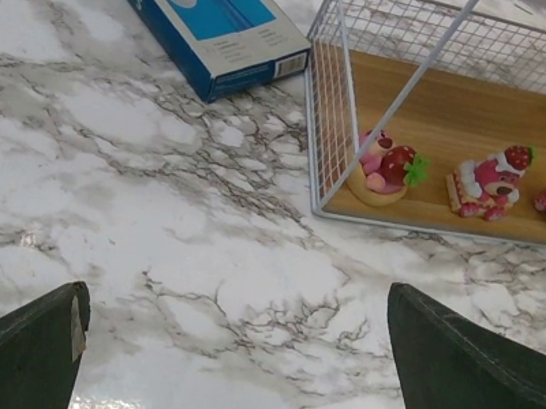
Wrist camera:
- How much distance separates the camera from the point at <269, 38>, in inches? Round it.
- The depth is 19in.
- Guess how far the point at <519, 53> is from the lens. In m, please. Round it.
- That's 0.65m.
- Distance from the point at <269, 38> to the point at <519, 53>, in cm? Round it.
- 34cm
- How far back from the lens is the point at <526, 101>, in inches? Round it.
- Maybe 23in.
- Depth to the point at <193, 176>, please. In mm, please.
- Somewhere near 426mm.
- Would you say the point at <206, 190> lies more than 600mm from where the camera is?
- nope
